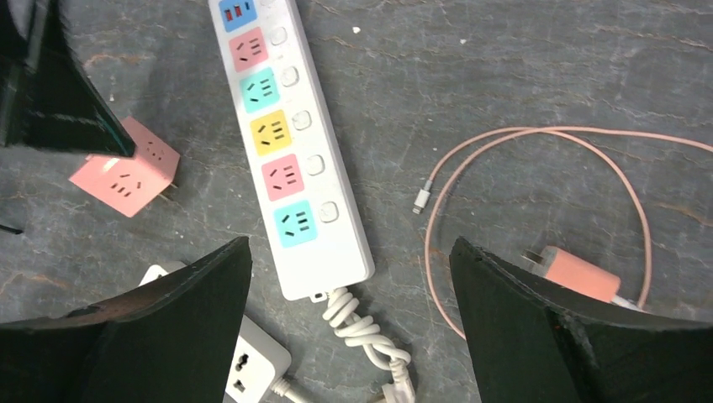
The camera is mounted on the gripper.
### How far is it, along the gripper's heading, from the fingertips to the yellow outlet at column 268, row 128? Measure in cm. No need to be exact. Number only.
17

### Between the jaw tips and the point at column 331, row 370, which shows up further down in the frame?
the point at column 331, row 370

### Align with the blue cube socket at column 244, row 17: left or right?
left

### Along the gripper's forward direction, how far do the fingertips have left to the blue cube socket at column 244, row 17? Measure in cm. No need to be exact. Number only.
26

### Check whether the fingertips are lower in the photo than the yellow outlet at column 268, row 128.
yes

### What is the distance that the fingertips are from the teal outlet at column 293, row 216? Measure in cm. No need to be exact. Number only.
17

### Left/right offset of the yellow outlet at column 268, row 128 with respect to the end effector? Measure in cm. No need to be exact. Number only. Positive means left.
+7

